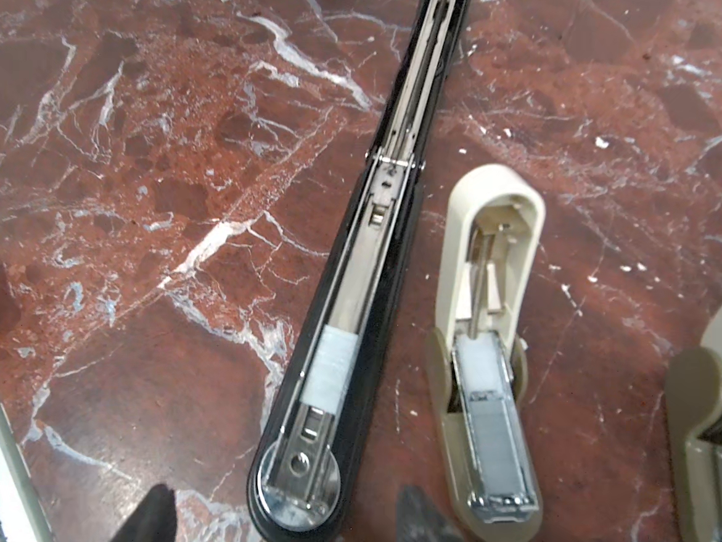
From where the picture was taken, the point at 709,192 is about 21.9 centimetres away.
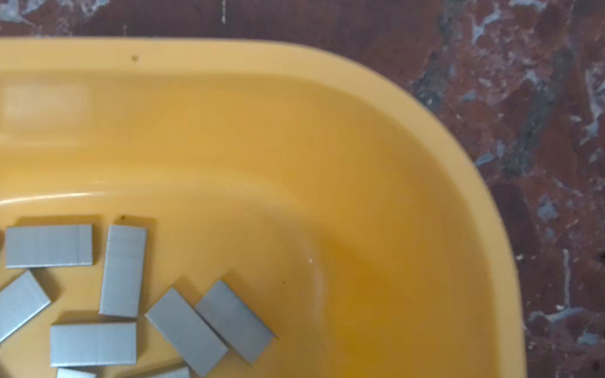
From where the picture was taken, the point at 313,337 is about 13.6 centimetres away.
